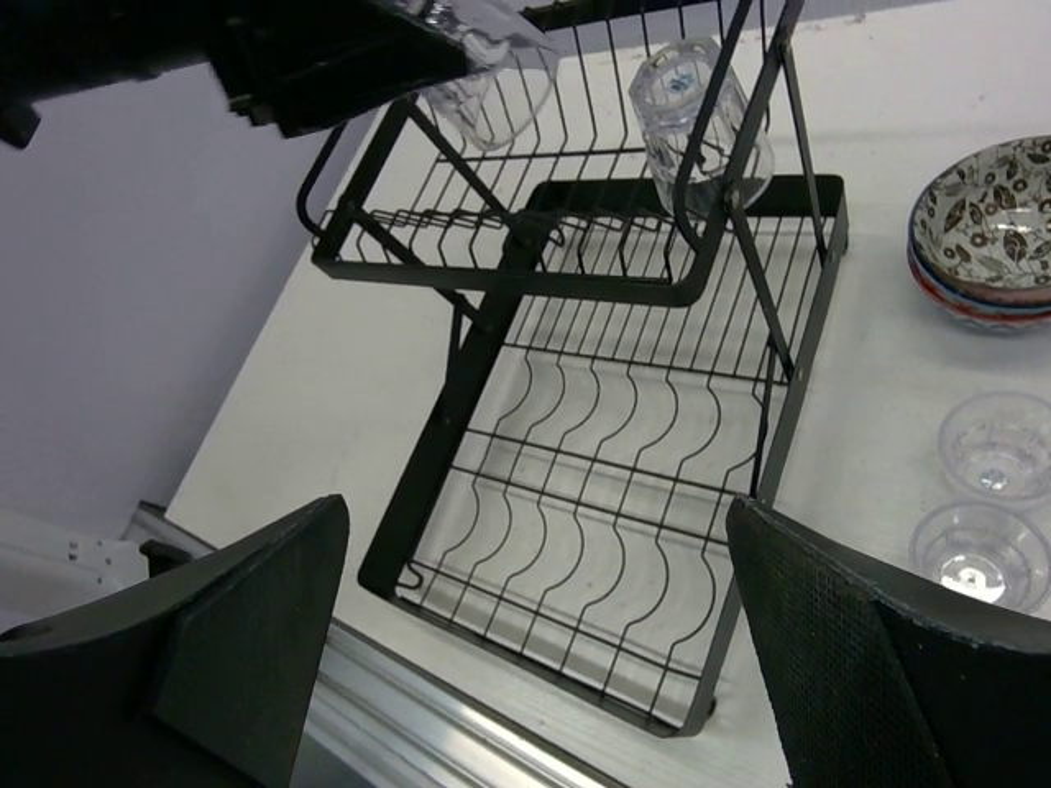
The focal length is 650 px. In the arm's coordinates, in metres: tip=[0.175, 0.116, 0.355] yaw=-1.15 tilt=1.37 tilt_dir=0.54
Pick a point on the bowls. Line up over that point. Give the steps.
Bowls: at (997, 212)
Spot straight below the gripper: (787, 636)
Gap right in the picture ≈ 0.179 m
Gap up in the picture ≈ 0.248 m
Picture right, in the arm's axes = (cos(yaw), sin(yaw)) = (cos(-1.15), sin(-1.15)) = (0.408, -0.913)
Picture up, in the arm's axes = (-sin(yaw), cos(yaw)) = (0.913, 0.408)
Move = gap right * picture right + gap up * picture up = 0.179 * (0.408, -0.913) + 0.248 * (0.913, 0.408) = (0.299, -0.062) m
New position = tip + move = (0.175, 0.116) + (0.299, -0.062) = (0.474, 0.054) m
Distance to move = sqrt(0.299^2 + (-0.062)^2) = 0.305 m
Lined up before the move (within 0.02 m)? 0.305 >= 0.02, so no
